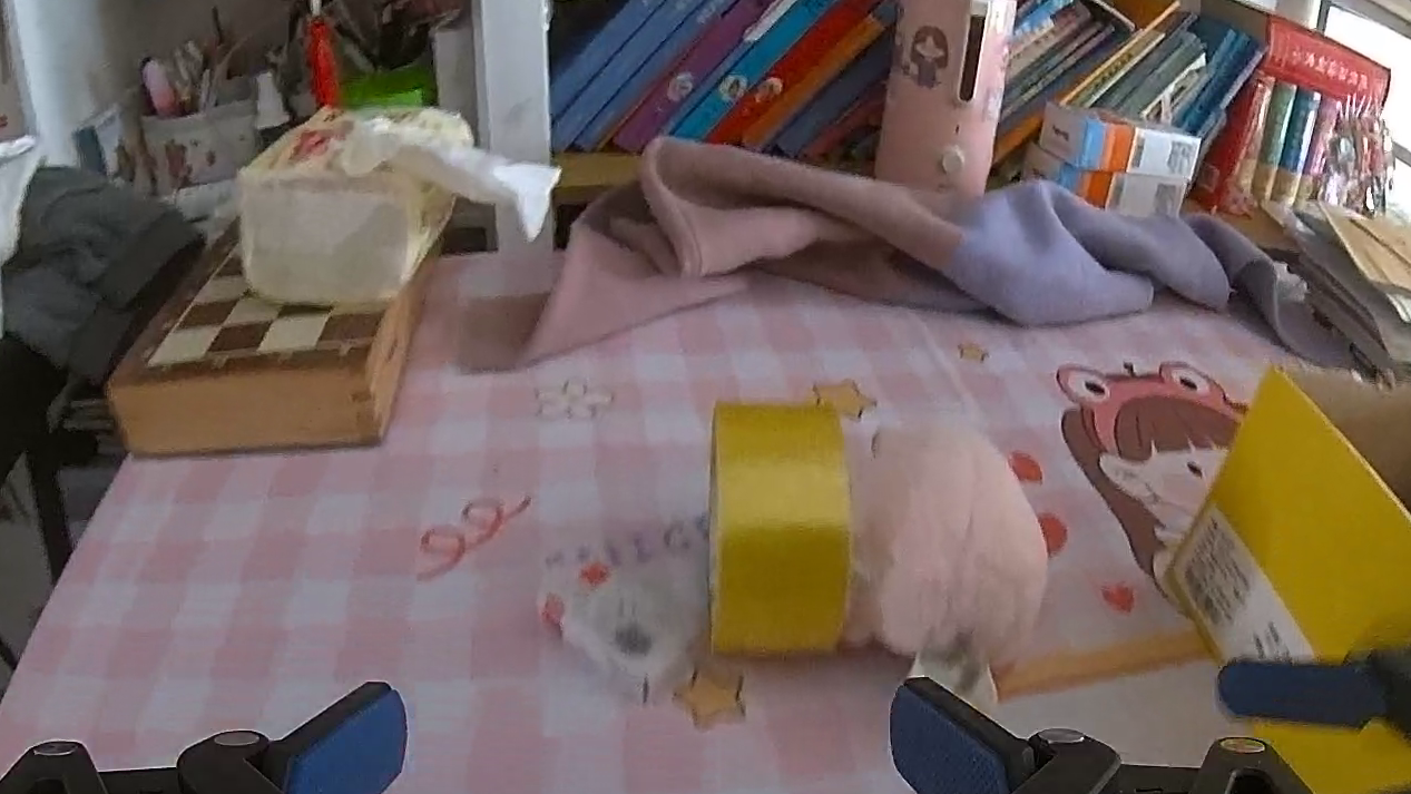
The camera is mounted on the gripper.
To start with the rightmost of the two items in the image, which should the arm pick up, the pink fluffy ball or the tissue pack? the pink fluffy ball
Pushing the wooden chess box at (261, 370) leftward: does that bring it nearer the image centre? no
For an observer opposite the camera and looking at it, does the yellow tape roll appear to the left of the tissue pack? yes
